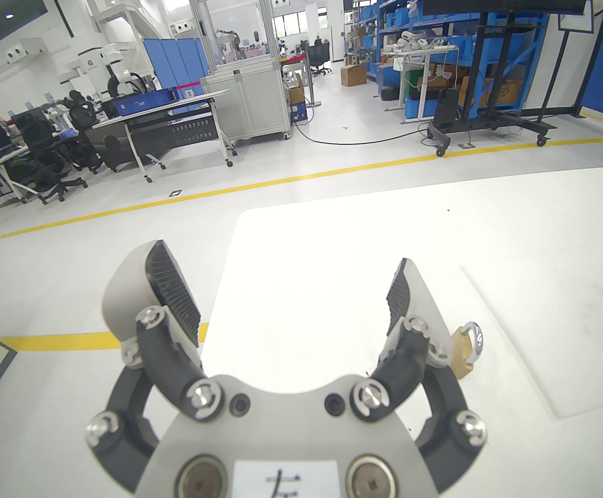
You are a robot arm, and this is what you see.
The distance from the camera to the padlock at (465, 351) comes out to 21.5 cm.
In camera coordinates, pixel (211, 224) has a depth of 180.5 cm.
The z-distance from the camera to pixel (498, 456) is 17.7 cm.
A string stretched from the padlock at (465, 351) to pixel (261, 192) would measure 201.4 cm.
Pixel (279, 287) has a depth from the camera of 34.6 cm.
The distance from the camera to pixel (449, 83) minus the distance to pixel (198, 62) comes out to -227.6 cm.
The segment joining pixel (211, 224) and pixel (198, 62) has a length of 519.9 cm.
